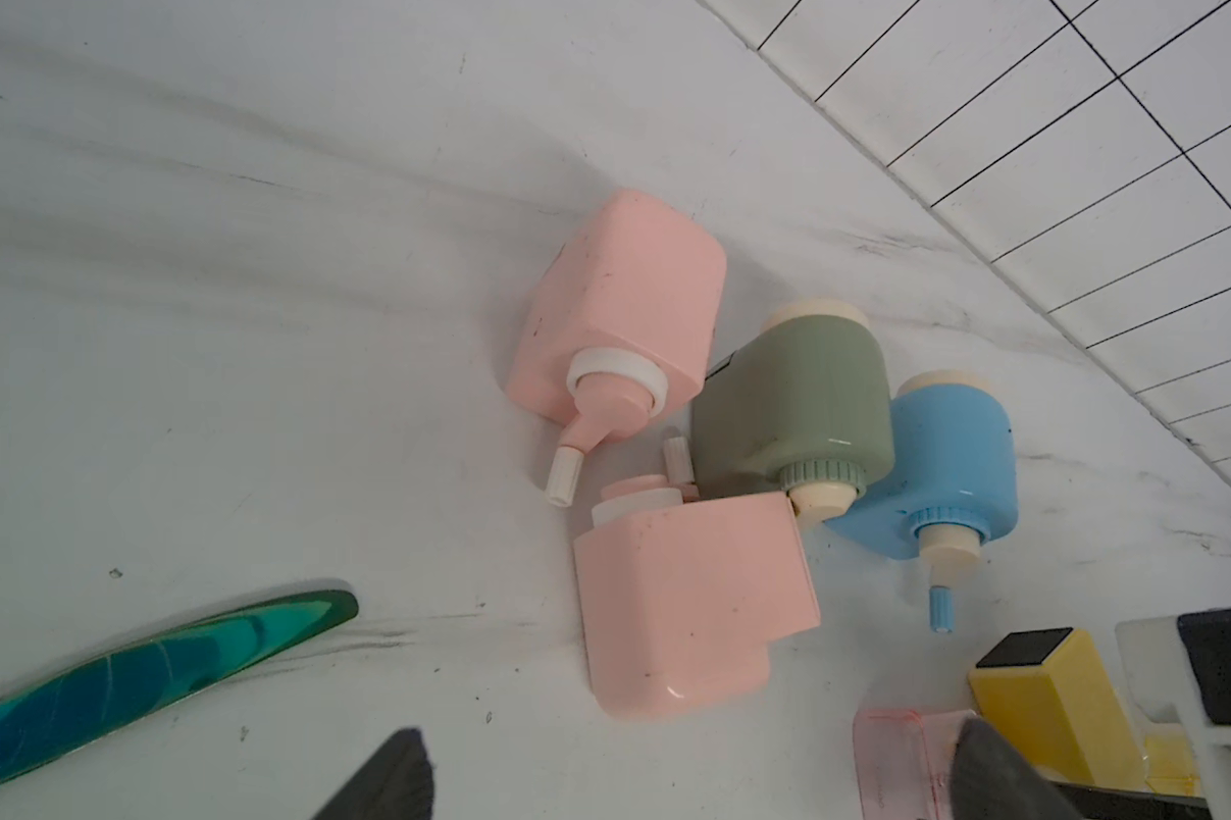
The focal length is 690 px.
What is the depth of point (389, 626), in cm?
22.5
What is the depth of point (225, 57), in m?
0.259
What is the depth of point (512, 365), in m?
0.273
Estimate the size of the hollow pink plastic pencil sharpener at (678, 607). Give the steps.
Physical size ~ 8.7 cm
Opposite edges: (582, 622), (813, 588)
Size in the image = sqrt((813 - 582)**2 + (622 - 588)**2) = 233 px
